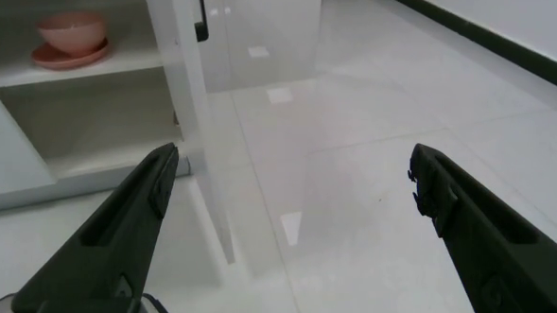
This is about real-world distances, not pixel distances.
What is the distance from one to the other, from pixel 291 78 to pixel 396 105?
0.50 meters

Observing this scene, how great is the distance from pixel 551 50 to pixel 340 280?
1444mm

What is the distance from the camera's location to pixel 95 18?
2.484 feet

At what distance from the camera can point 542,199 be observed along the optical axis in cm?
92.6

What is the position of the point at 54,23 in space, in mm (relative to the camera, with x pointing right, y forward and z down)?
(-535, 739, -319)

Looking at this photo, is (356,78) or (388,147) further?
(356,78)

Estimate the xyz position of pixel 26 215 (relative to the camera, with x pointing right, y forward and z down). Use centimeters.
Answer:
(-73.9, 89.5, 17.1)

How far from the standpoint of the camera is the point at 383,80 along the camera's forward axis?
4.642 feet

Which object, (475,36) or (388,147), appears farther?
(475,36)

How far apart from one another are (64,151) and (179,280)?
1.738 feet

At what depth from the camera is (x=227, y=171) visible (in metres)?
1.01

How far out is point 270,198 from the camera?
930 mm

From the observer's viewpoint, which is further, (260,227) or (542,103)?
(542,103)

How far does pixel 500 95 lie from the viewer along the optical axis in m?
1.32

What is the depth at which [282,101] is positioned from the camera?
1294mm

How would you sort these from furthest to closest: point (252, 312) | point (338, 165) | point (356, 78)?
1. point (356, 78)
2. point (338, 165)
3. point (252, 312)

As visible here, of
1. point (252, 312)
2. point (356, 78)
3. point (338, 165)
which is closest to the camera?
point (252, 312)

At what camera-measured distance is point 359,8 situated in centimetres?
209.6

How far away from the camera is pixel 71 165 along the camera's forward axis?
87.6 cm

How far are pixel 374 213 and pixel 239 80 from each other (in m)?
0.87

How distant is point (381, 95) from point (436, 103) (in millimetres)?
220

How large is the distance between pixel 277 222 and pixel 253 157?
27.4cm

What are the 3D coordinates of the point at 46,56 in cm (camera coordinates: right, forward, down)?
(-54.3, 72.3, -23.5)
